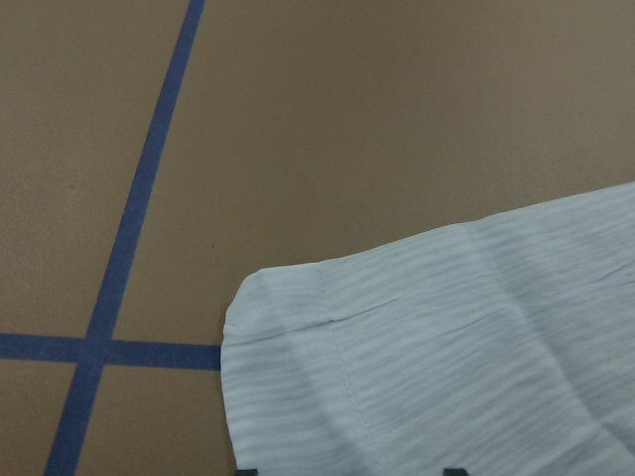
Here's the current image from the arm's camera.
> the depth at the cuff located at (x=416, y=368)?
The cuff located at (x=416, y=368) sits 18.7 cm from the camera.
> what is the distance from camera to the point at (x=223, y=180) minus the distance to the point at (x=277, y=371)
The range offset of the point at (x=223, y=180) beyond the point at (x=277, y=371) is 5.1 cm.
> Say the depth of the point at (x=605, y=353).
The z-distance from the camera to the point at (x=605, y=353) is 20.1 cm.
> Could you figure out which of the point at (x=236, y=174) and the point at (x=93, y=365) is farther away?
Measured from the camera, the farther of the point at (x=236, y=174) and the point at (x=93, y=365) is the point at (x=236, y=174).
> Compute the norm of the vector from the point at (x=377, y=342) to the cuff located at (x=416, y=368).
Going straight from the point at (x=377, y=342) to the cuff located at (x=416, y=368) covers 1.8 cm.
> How far apart are the point at (x=277, y=371) and the point at (x=93, y=365) in real space, point to point?
The Euclidean distance from the point at (x=277, y=371) to the point at (x=93, y=365) measures 7.0 cm.
